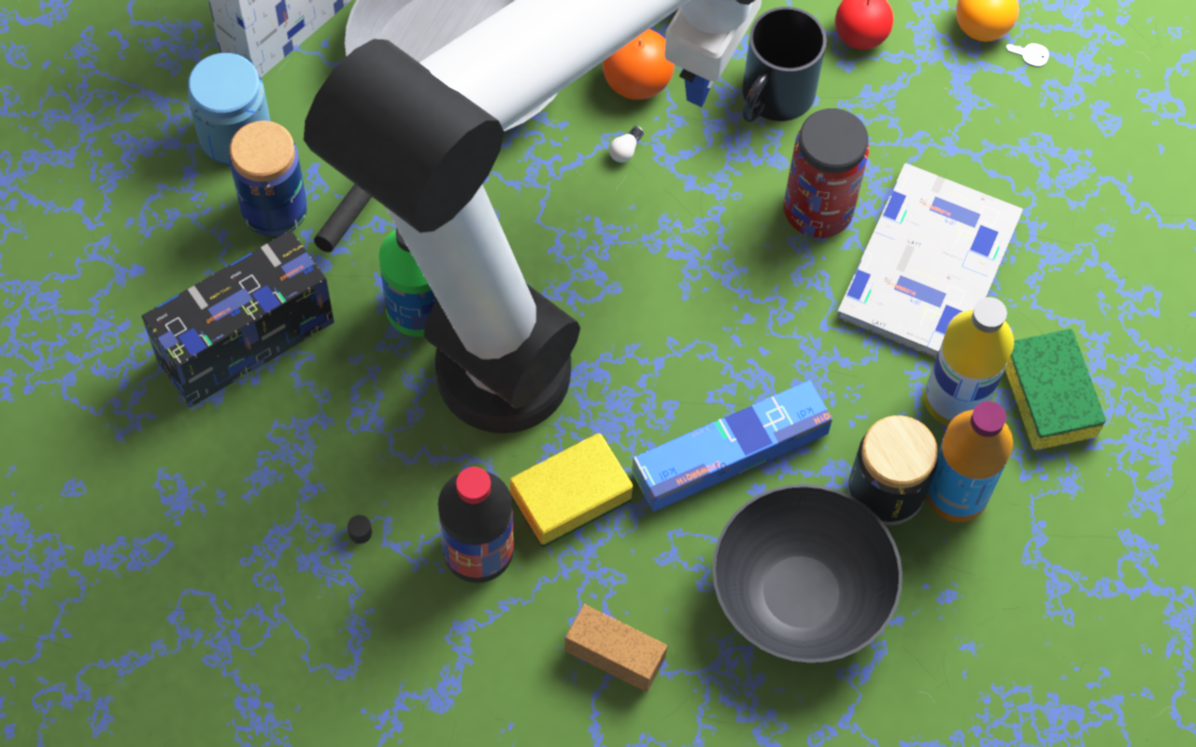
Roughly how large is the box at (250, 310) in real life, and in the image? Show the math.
Physical size ≈ 17.6 cm
Edges: (160, 364), (320, 270)
Size in pixels = √((320 - 160)² + (364 - 270)²) = 186 px
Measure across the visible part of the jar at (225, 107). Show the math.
Physical size ≈ 7.5 cm
Edges: (192, 116), (265, 98)
Size in pixels = √((265 - 192)² + (116 - 98)²) = 75 px
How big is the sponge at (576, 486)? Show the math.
Physical size ≈ 10.4 cm
Edges: (523, 515), (618, 464)
Size in pixels = √((618 - 523)² + (515 - 464)²) = 108 px
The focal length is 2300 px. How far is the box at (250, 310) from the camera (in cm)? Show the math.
Depth = focal length · physical size / size in pixels = 2300 · 17.6 / 186 = 217.6 cm
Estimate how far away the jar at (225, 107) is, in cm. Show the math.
Depth = focal length · physical size / size in pixels = 2300 · 7.5 / 75 = 230.0 cm
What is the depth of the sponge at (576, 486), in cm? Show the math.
Depth = focal length · physical size / size in pixels = 2300 · 10.4 / 108 = 221.5 cm
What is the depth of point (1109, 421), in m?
2.26
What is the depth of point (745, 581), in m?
2.17
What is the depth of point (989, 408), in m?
2.07
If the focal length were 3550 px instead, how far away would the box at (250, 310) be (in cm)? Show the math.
Depth = focal length · physical size / size in pixels = 3550 · 17.6 / 186 = 335.9 cm
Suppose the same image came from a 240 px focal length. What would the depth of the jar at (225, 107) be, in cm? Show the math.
Depth = focal length · physical size / size in pixels = 240 · 7.5 / 75 = 24.0 cm
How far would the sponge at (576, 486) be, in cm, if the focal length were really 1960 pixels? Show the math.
Depth = focal length · physical size / size in pixels = 1960 · 10.4 / 108 = 188.7 cm
